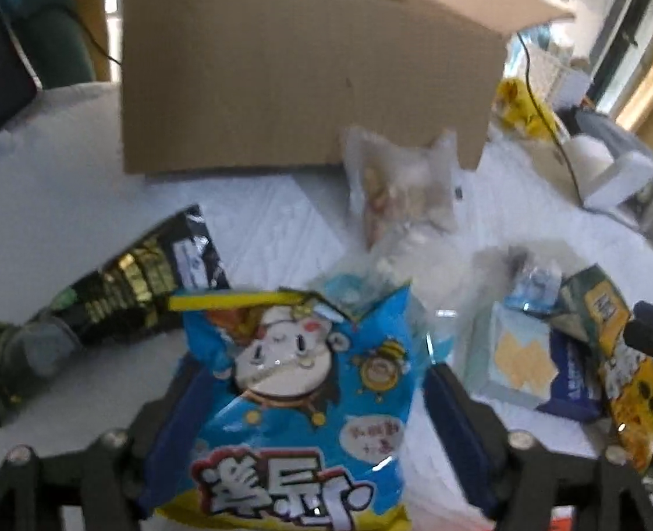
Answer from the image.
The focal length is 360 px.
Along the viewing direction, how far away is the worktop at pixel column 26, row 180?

7 inches

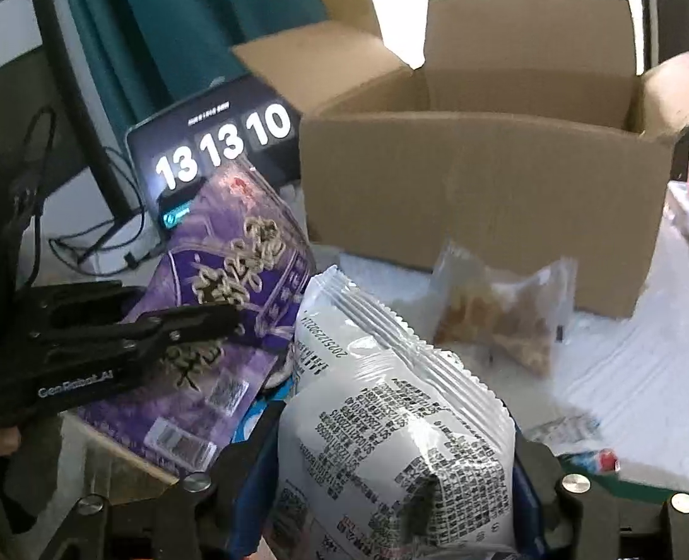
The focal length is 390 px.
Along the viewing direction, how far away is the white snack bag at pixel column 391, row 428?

3 inches

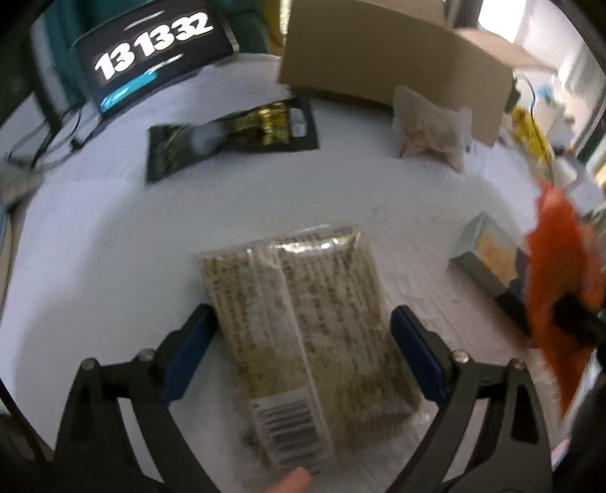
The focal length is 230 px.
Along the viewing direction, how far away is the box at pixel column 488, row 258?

5 inches

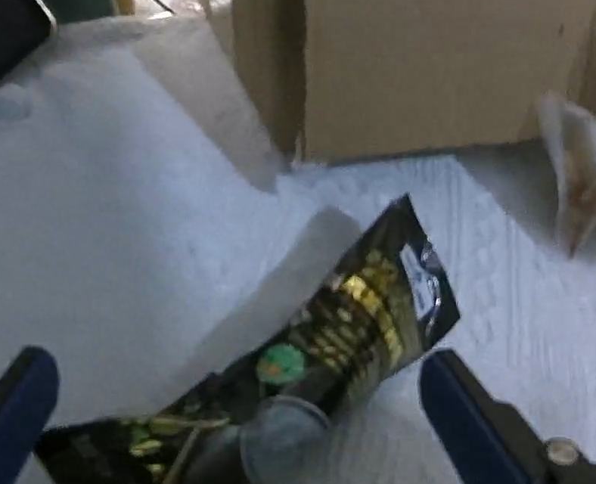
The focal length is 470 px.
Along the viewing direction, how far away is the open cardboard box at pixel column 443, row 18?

6 inches

